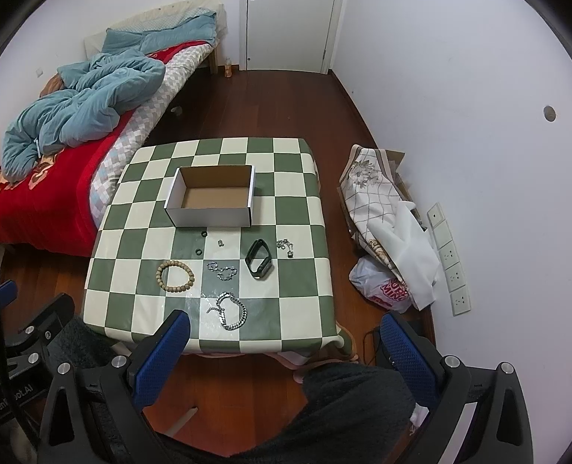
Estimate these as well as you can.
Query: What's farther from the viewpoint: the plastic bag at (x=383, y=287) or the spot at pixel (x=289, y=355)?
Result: plastic bag at (x=383, y=287)
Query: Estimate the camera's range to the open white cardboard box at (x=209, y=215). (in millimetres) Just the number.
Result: 447
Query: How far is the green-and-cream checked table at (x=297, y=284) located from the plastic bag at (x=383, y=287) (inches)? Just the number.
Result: 18.6
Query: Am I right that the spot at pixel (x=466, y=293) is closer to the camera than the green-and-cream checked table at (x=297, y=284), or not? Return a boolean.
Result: False
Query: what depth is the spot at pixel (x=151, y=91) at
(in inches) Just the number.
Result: 27.1
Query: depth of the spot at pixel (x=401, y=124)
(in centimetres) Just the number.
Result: 98.7
